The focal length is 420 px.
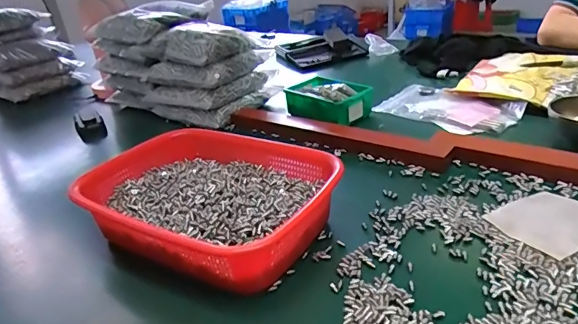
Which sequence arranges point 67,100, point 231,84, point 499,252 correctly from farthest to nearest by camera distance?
point 67,100 > point 231,84 > point 499,252

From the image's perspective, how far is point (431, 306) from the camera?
373 millimetres

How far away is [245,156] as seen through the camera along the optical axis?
577 mm

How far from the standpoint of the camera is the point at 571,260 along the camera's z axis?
40.0 cm

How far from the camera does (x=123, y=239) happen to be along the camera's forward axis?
1.524 ft

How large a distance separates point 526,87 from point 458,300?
1.912ft

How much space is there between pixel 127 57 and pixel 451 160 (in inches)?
24.85

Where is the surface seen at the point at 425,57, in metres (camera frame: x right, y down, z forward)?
(0.324, -0.249, 1.004)

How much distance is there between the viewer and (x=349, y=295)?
1.288ft

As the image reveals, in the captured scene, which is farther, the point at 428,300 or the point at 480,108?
the point at 480,108

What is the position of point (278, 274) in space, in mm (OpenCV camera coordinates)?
(-10, 110, 414)

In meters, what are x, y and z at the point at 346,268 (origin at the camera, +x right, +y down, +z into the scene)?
(0.057, 0.107, 0.426)

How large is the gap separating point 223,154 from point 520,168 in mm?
396

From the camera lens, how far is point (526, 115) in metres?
0.708

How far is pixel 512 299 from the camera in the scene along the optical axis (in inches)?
14.56

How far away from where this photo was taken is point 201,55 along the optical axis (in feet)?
2.409

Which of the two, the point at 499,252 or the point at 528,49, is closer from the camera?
the point at 499,252

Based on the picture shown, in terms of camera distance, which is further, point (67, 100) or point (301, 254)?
point (67, 100)

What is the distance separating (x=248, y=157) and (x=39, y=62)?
86.1 cm

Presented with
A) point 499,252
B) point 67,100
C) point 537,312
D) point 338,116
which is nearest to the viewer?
point 537,312

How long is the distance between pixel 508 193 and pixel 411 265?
182 mm

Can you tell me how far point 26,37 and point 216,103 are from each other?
0.859 metres

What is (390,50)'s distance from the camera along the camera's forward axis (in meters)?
1.137
